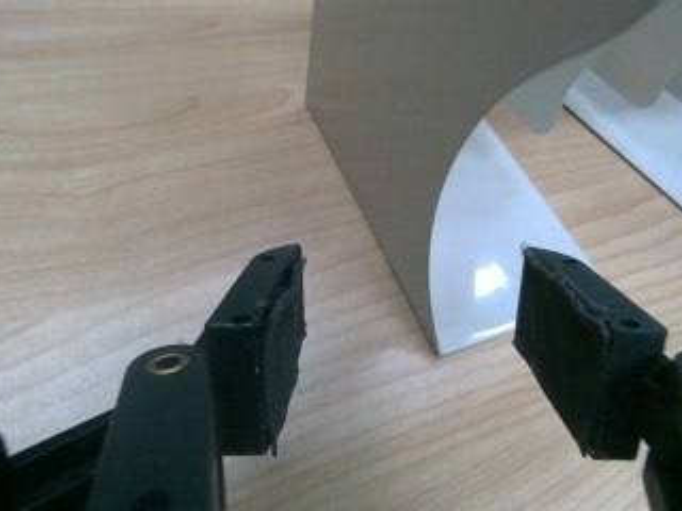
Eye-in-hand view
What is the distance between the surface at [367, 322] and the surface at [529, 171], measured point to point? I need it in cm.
11.9 cm.
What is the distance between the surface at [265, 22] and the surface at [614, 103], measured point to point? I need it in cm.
20.9 cm.
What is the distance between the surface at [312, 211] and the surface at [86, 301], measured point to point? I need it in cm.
8.3 cm.
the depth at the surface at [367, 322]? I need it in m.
0.161 m.
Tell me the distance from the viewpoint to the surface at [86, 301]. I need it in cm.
15.0 cm.
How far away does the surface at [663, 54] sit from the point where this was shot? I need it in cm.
25.0 cm.
